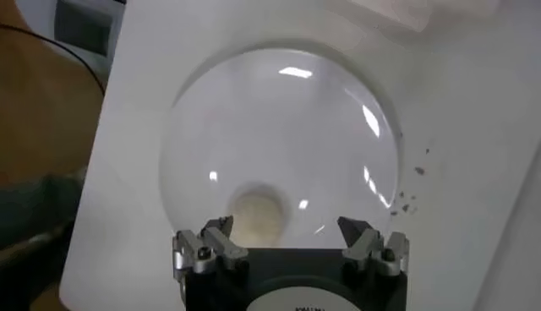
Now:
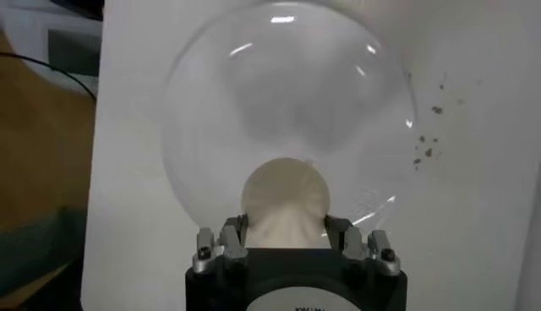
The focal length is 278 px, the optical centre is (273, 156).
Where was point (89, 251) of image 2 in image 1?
[75, 246]
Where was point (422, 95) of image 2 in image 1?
[409, 154]
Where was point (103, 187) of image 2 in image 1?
[98, 189]
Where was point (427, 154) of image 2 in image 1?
[403, 208]
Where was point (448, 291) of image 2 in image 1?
out of view
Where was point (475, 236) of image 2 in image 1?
[432, 287]
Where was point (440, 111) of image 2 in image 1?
[423, 172]
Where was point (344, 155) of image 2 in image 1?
[328, 198]
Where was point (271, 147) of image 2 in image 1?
[263, 180]
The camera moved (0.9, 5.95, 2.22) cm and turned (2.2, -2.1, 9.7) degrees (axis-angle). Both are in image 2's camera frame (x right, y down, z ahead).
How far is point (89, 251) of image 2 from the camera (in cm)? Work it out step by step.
In image 1: (75, 246)
Lens distortion: small
Corrected for the turn = (75, 246) rotated by (-2.2, 2.1, -9.7) degrees = (106, 287)
Shift in y = 287 - 251 = 36 px
Pixels from centre = 287 - 156 = 131 px
Depth = (focal length * move down - pixels from centre * move ahead) / shift = (278 * 5.95 - 131 * 2.22) / 36 = (1654.1 - 290.82) / 36 = 1363.28 / 36 = 37.9 cm
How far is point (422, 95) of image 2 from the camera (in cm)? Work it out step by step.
In image 1: (409, 154)
Lens distortion: small
Corrected for the turn = (409, 154) rotated by (-2.2, 2.1, -9.7) degrees = (420, 141)
Shift in y = 141 - 95 = 46 px
Pixels from centre = 141 - 156 = -15 px
Depth = (focal length * move down - pixels from centre * move ahead) / shift = (278 * 5.95 - (-15) * 2.22) / 46 = (1654.1 - (-33.3)) / 46 = 1687.4 / 46 = 36.7 cm
